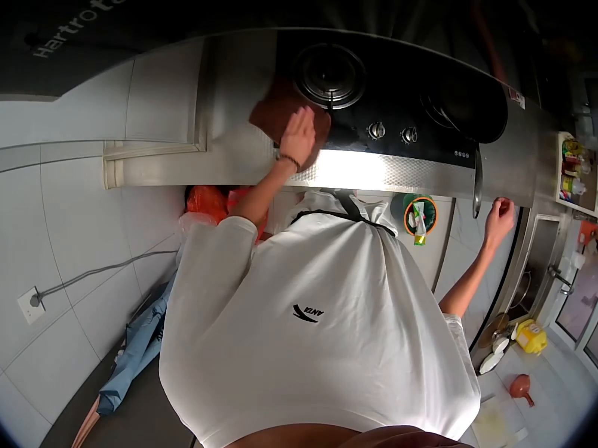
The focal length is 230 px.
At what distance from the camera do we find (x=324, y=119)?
59.5cm

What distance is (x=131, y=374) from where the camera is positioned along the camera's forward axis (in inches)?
17.81

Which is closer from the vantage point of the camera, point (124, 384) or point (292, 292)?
point (292, 292)

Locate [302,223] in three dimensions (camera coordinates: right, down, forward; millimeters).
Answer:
(8, 0, 448)

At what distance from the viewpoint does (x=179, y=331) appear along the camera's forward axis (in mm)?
203

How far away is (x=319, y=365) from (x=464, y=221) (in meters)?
1.528

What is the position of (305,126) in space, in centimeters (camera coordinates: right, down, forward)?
(1.8, -26.6, 58.9)

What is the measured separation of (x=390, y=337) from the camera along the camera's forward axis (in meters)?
0.236

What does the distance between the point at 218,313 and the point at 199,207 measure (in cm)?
103.7

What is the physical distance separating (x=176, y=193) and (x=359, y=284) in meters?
1.228

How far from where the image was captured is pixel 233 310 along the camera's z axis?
24.5 cm

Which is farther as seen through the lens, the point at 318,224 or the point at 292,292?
the point at 318,224

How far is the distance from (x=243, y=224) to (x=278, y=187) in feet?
0.532

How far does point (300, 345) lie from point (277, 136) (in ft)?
1.769

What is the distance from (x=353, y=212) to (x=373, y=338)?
1.326 ft

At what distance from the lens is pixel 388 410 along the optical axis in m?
0.152

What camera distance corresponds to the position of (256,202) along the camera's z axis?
496 mm

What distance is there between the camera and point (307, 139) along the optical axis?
0.592 meters

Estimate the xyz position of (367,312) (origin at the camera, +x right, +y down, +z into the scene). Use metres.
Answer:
(0.086, 0.111, 0.267)

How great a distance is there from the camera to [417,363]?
0.208 m
